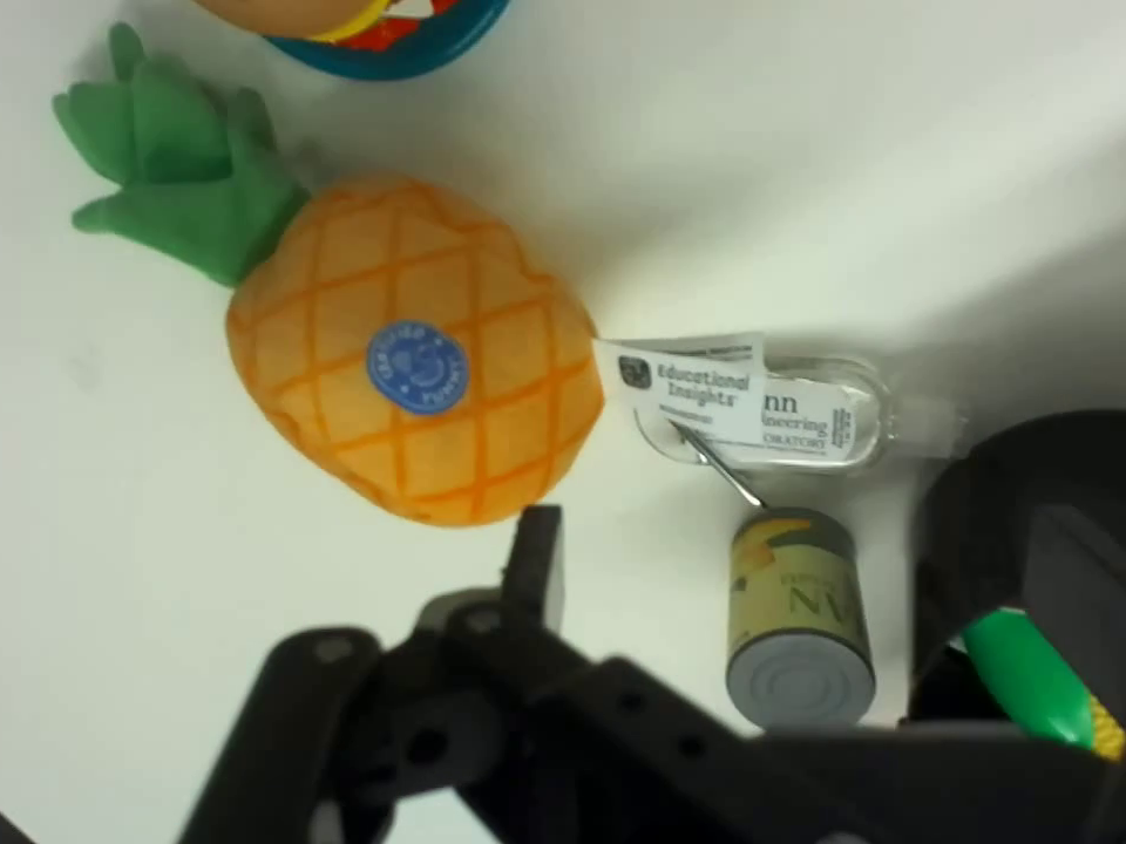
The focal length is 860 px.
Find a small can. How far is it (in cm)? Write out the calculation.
Pixel: (796, 610)
Opposite edges: (728, 618), (864, 615)
Size in pixels = sqrt((864 - 728)**2 + (618 - 615)**2) = 136 px
Physical size ~ 4.1 cm
Depth = focal length * physical size / size in pixels = 860 * 4.1 / 136 = 25.9 cm
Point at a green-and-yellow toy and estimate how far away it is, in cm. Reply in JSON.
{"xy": [1031, 680], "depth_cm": 25.5}
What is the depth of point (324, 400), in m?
0.203
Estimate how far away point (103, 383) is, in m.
0.314
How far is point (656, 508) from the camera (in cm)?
30.9
